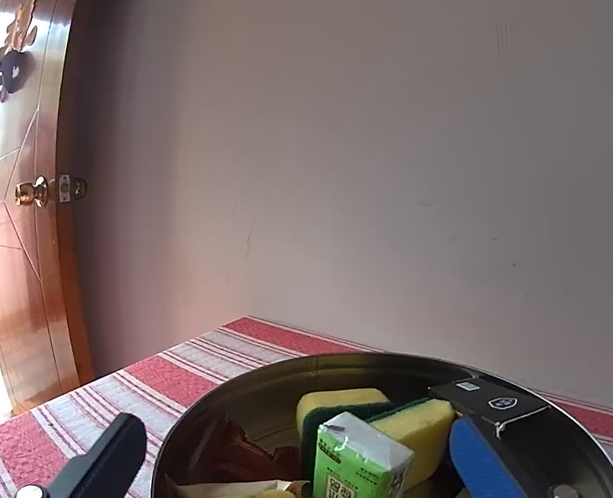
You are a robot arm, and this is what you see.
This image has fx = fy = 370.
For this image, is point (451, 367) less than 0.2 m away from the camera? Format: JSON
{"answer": false}

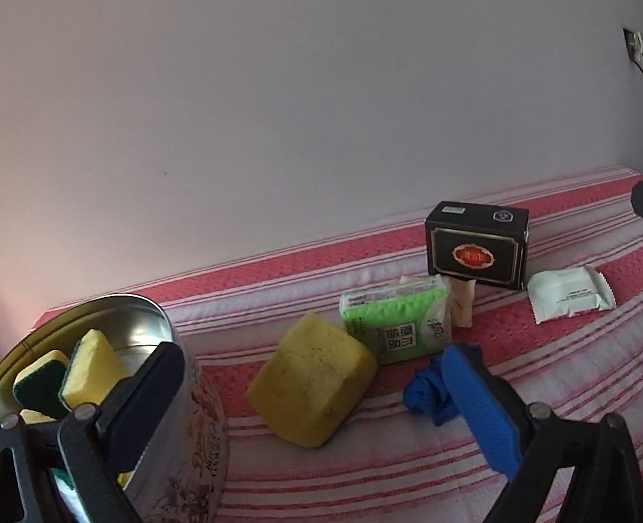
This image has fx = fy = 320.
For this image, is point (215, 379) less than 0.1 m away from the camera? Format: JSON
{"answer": false}

